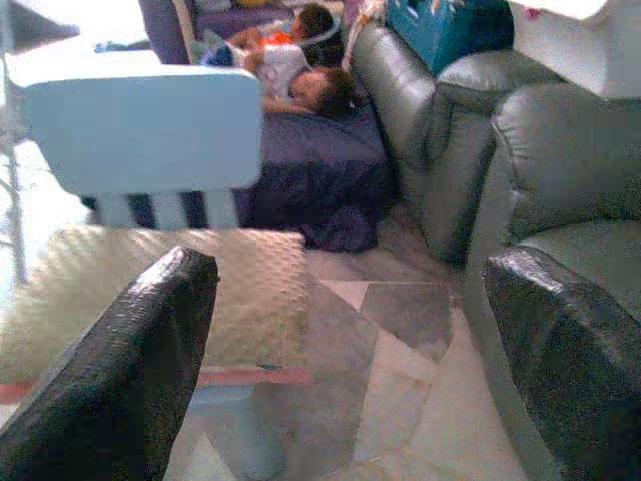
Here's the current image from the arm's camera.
**Question:** Estimate the extra distance from the camera to the spot at pixel 200,447 compared with the spot at pixel 120,324. Answer in a sentence.
**Answer:** It's 75.0 cm farther away.

**Question:** Camera distance of the spot at pixel 543,322? Answer in a sentence.
**Answer:** It's about 7.8 cm away.

**Question:** Guess how far the spot at pixel 458,355 is from the lens. Tell me briefly.
**Answer:** Estimated at 95.4 cm.

**Question:** depth of the spot at pixel 448,133
Answer in a sentence.
**Answer:** The spot at pixel 448,133 sits about 91.4 cm away.

**Question:** Of the spot at pixel 144,319 and the spot at pixel 326,323, which lies nearer to the camera? Tell me briefly.
**Answer:** Closer: the spot at pixel 144,319

**Question:** How far apart, point to point, are the spot at pixel 120,324 and the spot at pixel 543,322? Answer in a sentence.
**Answer:** I get 7.6 cm.

